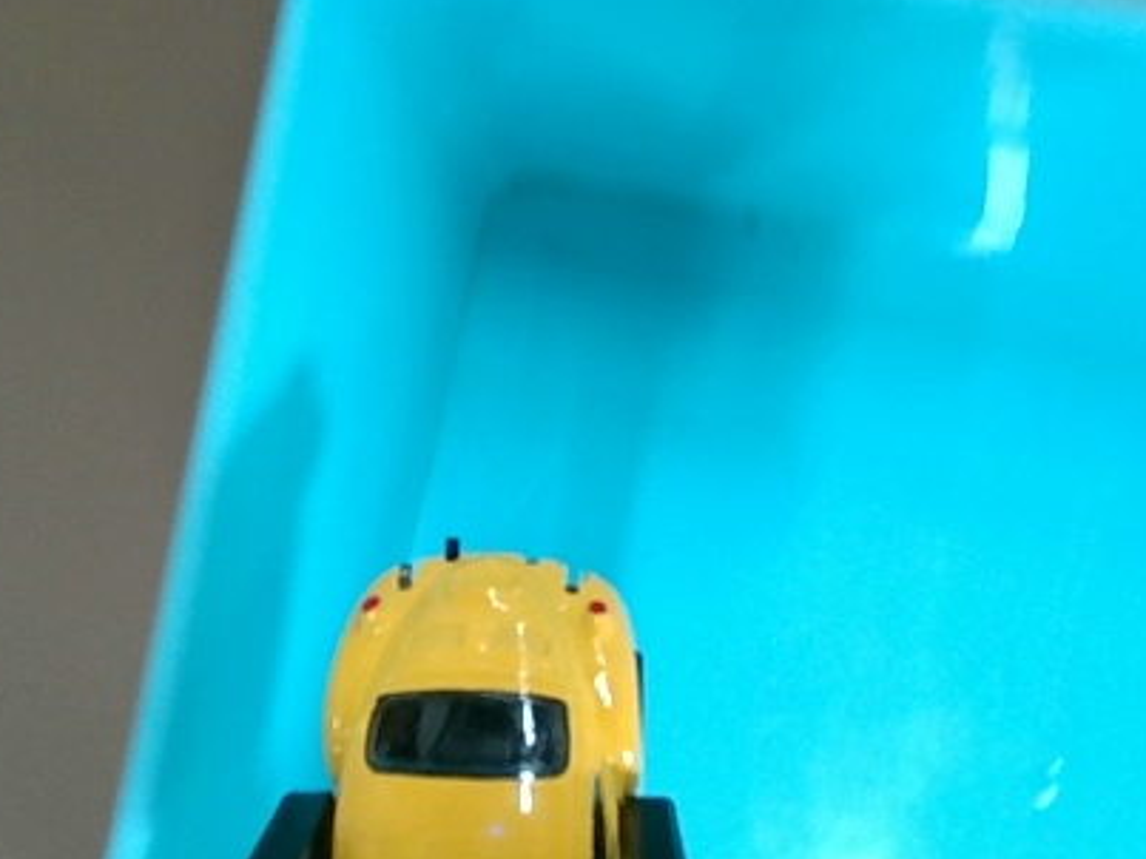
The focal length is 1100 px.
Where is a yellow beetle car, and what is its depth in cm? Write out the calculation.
Location: (482, 740)
Opposite edges: (334, 840), (618, 840)
Apparent size = 618 - 334 = 284 px
True size ≈ 3.7 cm
Depth = focal length × true size / apparent size = 1100 × 3.7 / 284 = 14.3 cm
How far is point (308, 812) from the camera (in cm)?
14.8
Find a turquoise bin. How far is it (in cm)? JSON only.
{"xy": [962, 328], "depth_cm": 24.1}
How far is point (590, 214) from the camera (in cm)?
25.2
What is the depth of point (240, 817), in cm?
19.0
